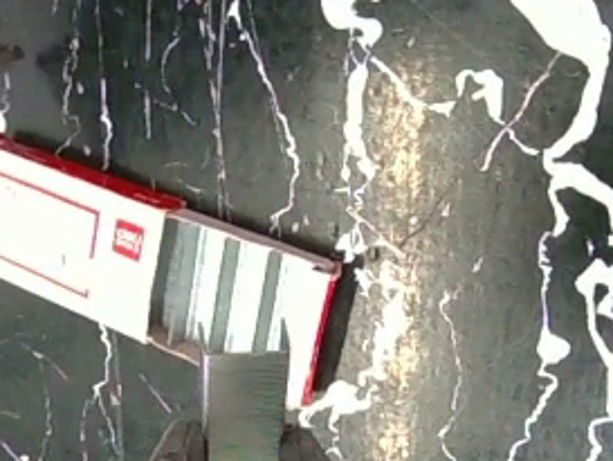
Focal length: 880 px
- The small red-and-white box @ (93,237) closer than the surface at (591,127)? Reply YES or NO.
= NO
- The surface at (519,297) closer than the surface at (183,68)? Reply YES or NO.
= YES
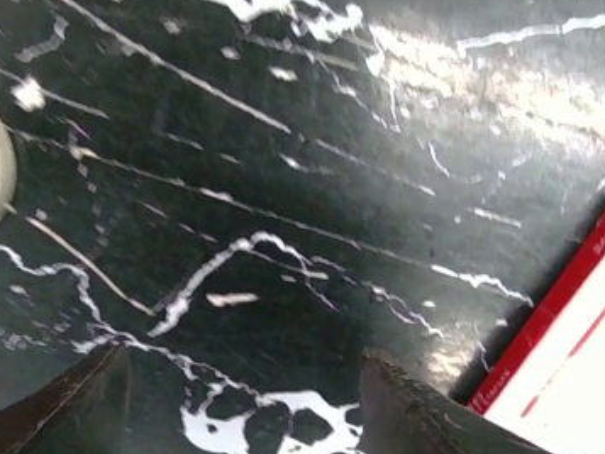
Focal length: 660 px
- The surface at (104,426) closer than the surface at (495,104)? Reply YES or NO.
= YES
